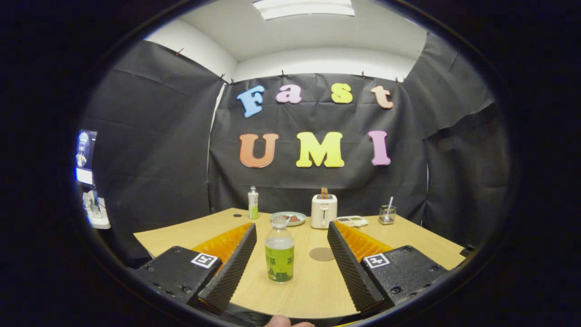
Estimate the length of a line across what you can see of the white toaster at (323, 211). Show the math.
Physical span ≈ 11.6 cm
Endpoints: (311, 211), (337, 211)
Span in pixels = 337 − 311 = 26 px
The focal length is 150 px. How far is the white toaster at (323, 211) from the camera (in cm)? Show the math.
Depth = focal length × physical span / span in pixels = 150 × 11.6 / 26 = 66.9 cm
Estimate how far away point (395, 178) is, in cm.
87.6
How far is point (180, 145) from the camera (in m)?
0.754
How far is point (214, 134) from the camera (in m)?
1.020
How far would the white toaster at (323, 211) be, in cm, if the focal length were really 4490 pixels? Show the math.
Depth = focal length × physical span / span in pixels = 4490 × 11.6 / 26 = 2003.2 cm
